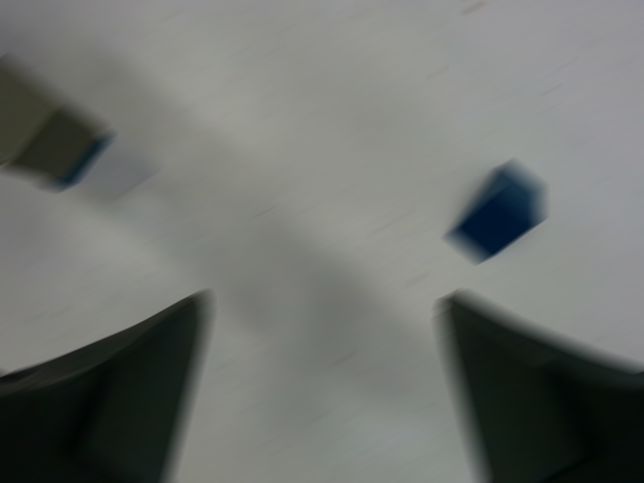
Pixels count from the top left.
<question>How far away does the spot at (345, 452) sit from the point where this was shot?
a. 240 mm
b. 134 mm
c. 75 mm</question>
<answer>a. 240 mm</answer>
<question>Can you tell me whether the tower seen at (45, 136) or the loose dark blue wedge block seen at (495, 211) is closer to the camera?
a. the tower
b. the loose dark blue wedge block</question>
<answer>a. the tower</answer>
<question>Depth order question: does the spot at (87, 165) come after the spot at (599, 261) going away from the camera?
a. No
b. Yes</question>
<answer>a. No</answer>
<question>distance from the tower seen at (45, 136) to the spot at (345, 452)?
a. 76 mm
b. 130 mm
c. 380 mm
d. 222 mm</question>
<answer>d. 222 mm</answer>
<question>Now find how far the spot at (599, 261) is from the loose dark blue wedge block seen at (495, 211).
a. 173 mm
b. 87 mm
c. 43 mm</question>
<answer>b. 87 mm</answer>
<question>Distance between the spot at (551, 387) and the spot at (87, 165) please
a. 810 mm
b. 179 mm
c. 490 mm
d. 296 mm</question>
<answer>b. 179 mm</answer>
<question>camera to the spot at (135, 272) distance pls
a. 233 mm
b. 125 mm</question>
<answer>a. 233 mm</answer>
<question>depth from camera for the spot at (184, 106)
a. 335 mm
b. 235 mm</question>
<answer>b. 235 mm</answer>
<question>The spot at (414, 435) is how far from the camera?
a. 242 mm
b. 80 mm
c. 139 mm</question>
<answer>a. 242 mm</answer>
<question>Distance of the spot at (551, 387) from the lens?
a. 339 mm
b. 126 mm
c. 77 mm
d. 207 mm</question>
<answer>c. 77 mm</answer>
